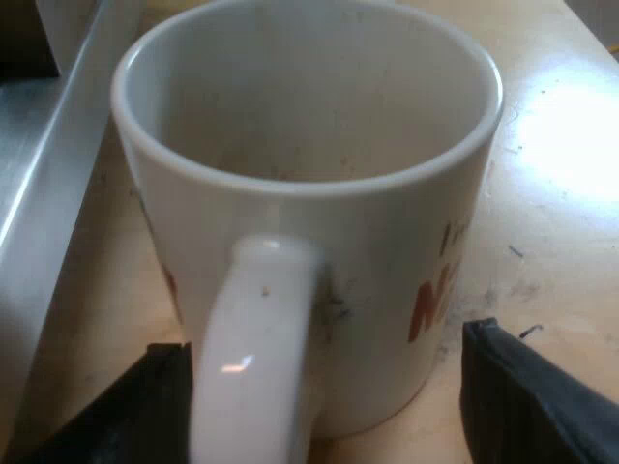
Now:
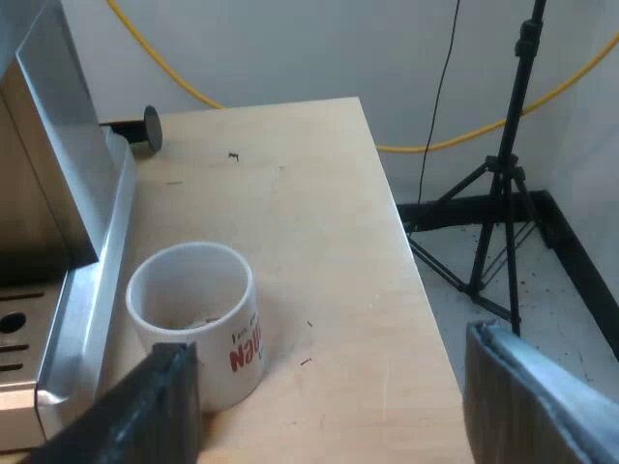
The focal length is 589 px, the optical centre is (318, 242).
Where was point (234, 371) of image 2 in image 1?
[410, 340]
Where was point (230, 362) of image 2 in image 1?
[413, 311]
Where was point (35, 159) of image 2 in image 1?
out of view
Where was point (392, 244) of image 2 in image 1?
out of view
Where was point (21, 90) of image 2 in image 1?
out of view
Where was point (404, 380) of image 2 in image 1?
out of view
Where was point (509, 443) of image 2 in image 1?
on the gripper
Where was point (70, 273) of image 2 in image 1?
out of view
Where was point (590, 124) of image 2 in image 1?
out of view
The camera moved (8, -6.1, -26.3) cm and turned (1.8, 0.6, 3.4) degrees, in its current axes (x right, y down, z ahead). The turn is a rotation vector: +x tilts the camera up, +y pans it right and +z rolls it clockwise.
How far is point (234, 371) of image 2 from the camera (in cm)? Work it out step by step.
In image 1: (410, 340)
Lens distortion: small
Without the rotation = (410, 340) rotated by (-1.8, -0.6, -3.4) degrees = (410, 353)
Parallax in x = 410 − 234 = 176 px
Pixels from centre = 410 − 318 = 92 px
Depth = (focal length × move right − pixels from centre × move ahead) / parallax = (589 × 8 − 92 × (-26.3)) / 176 = (4712 − (-2419.6)) / 176 = 7131.6 / 176 = 40.5 cm
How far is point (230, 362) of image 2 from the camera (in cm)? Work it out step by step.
In image 1: (413, 311)
Lens distortion: small
Without the rotation = (413, 311) rotated by (-1.8, -0.6, -3.4) degrees = (412, 324)
Parallax in x = 412 − 230 = 182 px
Pixels from centre = 412 − 318 = 94 px
Depth = (focal length × move right − pixels from centre × move ahead) / parallax = (589 × 8 − 94 × (-26.3)) / 182 = (4712 − (-2472.2)) / 182 = 7184.2 / 182 = 39.5 cm
